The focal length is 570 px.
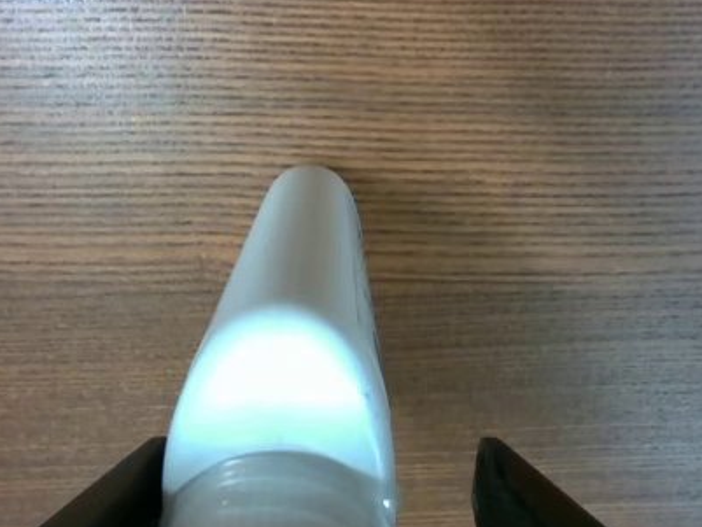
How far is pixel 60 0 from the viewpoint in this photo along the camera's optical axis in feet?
0.448

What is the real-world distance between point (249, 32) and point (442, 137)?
5.6 centimetres

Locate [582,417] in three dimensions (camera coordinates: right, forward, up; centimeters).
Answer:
(7.5, 18.8, -5.0)

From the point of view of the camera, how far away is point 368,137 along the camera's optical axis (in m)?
0.152

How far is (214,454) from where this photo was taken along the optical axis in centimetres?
7.2

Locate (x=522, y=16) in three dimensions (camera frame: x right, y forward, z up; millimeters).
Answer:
(42, 142, 61)

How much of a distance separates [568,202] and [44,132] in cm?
14.4

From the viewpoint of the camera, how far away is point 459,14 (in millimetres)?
141

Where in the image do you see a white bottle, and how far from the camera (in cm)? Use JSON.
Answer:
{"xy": [286, 351], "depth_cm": 7.0}

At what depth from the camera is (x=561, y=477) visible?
0.197m

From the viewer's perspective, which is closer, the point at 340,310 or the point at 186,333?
the point at 340,310

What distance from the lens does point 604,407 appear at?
0.186m

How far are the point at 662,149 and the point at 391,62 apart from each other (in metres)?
0.077

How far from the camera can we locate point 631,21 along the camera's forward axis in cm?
14.3

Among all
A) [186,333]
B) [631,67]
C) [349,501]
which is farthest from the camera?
[186,333]

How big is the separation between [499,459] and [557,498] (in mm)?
12

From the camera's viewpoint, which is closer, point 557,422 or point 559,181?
point 559,181

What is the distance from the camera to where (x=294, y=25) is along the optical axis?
14.1 centimetres
